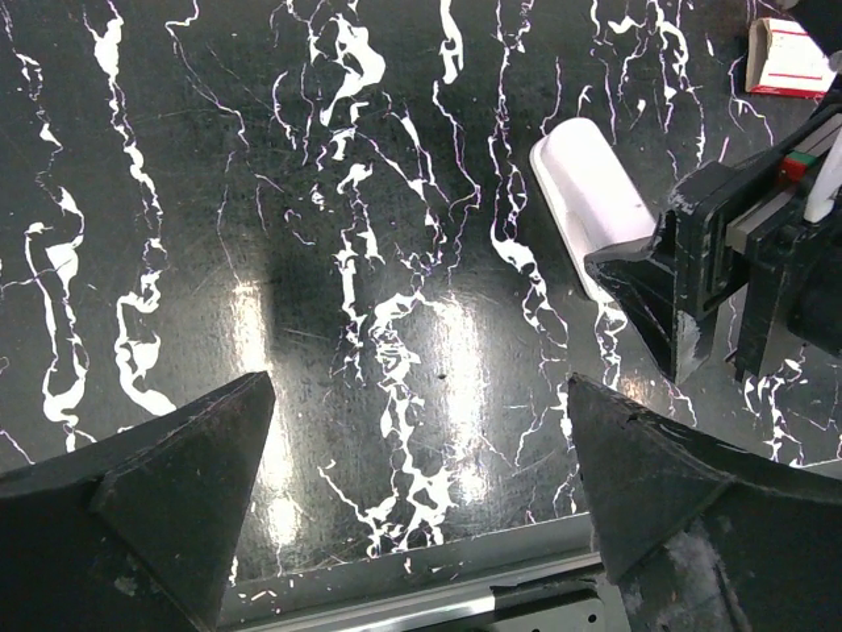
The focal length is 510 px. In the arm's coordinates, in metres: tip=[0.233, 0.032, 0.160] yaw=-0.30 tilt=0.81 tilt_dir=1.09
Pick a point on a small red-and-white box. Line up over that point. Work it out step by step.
Small red-and-white box: pixel (787, 65)
Spot straight below the gripper: (370, 335)
Error right in the picture ≈ 0.254 m
Error up in the picture ≈ 0.167 m
Picture right, in the arm's axes = (cos(yaw), sin(yaw)) = (cos(-0.30), sin(-0.30)) = (0.955, -0.296)
Picture up, in the arm's axes = (-sin(yaw), cos(yaw)) = (0.296, 0.955)
Move = error right * picture right + error up * picture up = 0.254 * (0.955, -0.296) + 0.167 * (0.296, 0.955) = (0.292, 0.084) m
Target = tip + move = (0.233, 0.032) + (0.292, 0.084) = (0.525, 0.116) m
Length of the move = sqrt(0.292^2 + 0.084^2) = 0.304 m
Lined up already (within 0.02 m)? 0.304 >= 0.02, so no
